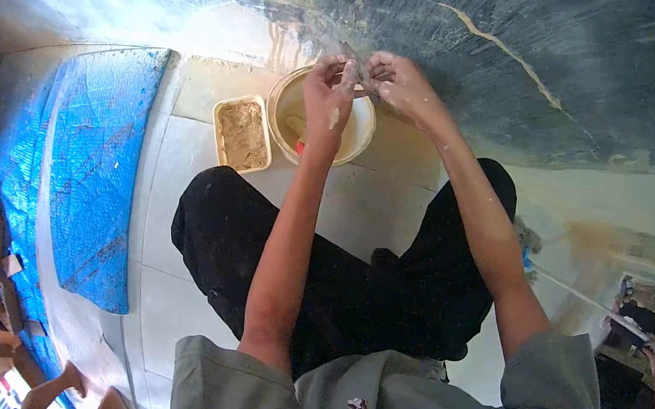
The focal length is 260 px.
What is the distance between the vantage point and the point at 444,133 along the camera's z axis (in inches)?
10.45

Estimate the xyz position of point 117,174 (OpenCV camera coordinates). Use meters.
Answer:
(-0.540, -0.080, 0.504)

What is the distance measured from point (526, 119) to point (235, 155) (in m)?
0.617

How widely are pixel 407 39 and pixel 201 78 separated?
50.1cm

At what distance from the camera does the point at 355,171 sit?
0.670 m

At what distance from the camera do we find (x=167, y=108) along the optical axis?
1.760 feet

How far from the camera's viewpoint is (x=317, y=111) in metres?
0.289

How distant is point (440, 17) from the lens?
9.36 inches

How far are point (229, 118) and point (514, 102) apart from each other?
0.587 meters

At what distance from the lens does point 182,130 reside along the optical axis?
0.551m

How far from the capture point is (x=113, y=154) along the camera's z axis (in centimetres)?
49.3

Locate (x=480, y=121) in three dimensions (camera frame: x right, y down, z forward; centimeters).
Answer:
(31.6, -17.4, 45.3)

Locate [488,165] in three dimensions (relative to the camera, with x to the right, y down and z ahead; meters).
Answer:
(0.260, -0.065, 0.361)

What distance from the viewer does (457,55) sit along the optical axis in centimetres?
29.7

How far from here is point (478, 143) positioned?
1.744 feet

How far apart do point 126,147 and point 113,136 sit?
0.063m
